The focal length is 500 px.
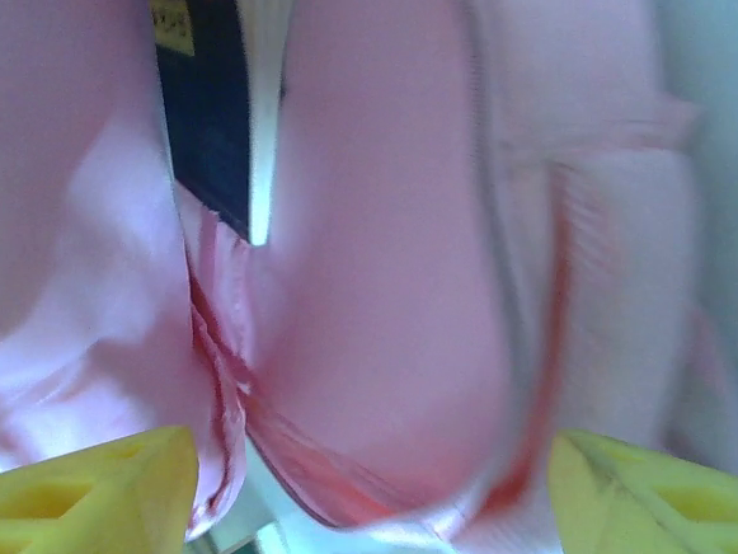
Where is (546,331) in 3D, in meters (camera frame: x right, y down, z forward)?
(0.051, 0.015, 0.143)

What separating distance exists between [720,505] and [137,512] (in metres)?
0.082

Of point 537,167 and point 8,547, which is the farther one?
point 537,167

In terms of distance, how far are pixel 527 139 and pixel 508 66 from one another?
0.80 inches

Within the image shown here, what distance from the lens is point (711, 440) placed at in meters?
0.144

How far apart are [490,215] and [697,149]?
0.060 meters

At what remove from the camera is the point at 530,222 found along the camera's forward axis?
0.464 feet

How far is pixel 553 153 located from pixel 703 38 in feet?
0.169

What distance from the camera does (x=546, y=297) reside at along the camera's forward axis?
5.59 inches

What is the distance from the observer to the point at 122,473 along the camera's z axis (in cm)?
7.2

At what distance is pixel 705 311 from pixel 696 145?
48 mm

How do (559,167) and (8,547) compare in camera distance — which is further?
(559,167)

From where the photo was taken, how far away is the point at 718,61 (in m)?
0.134

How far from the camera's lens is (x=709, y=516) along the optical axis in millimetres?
70

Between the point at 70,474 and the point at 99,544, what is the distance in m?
0.014

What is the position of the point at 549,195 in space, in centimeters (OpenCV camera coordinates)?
(5.0, -2.3, 13.8)

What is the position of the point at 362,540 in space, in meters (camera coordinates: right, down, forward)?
(-0.004, 0.158, 0.298)

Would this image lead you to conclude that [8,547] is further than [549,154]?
No

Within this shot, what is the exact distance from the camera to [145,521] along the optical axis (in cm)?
7.4

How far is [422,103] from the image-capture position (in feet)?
0.499

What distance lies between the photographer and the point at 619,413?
0.136 metres
